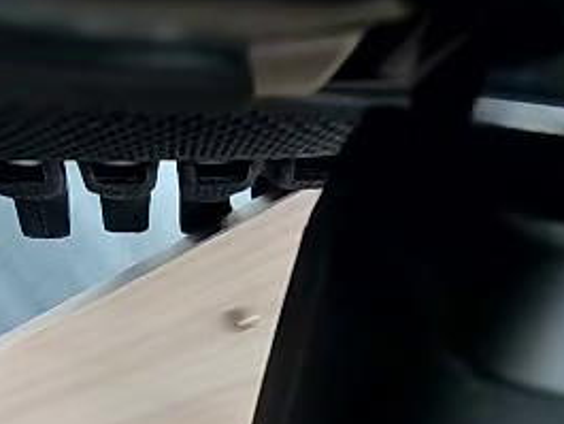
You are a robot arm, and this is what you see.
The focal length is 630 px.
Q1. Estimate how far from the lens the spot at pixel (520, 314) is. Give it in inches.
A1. 2in.

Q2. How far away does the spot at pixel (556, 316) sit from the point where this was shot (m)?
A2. 0.05m.

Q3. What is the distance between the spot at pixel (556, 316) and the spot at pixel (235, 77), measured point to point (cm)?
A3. 3cm.

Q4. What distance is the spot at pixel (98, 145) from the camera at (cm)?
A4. 8cm.

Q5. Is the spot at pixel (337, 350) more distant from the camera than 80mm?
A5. No.

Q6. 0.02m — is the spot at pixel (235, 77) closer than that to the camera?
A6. No.

